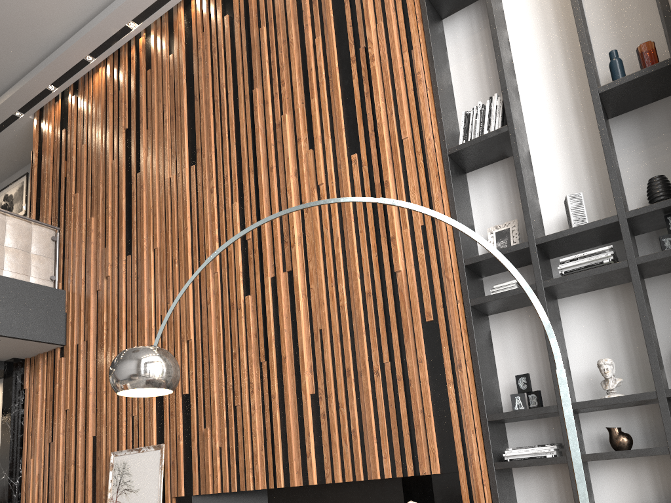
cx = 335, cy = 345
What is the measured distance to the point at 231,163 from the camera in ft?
16.2

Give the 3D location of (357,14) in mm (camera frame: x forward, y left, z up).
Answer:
(4410, -169, 2544)

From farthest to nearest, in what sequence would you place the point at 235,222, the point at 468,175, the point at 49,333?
the point at 49,333 > the point at 235,222 > the point at 468,175

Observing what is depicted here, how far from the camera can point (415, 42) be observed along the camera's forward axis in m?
4.03

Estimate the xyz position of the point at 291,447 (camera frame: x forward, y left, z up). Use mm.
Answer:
(4118, 313, -734)

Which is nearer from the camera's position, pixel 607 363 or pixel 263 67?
pixel 607 363

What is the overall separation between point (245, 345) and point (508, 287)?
207 centimetres

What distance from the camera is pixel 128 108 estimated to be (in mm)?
6014

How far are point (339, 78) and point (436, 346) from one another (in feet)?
7.49

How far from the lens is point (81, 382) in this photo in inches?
226

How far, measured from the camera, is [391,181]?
3994 millimetres

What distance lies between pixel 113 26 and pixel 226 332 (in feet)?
12.0

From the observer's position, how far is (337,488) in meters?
4.41

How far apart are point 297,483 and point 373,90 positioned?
9.46 feet

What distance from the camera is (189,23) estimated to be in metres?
5.62

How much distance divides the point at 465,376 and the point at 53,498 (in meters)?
4.42

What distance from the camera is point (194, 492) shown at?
4.63m

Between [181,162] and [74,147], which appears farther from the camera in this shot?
[74,147]

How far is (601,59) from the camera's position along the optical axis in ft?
12.4

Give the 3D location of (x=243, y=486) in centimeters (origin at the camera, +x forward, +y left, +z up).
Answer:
(436, 70, -108)

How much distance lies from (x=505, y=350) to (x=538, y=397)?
464mm

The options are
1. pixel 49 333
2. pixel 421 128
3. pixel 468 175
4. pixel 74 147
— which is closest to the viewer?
pixel 421 128
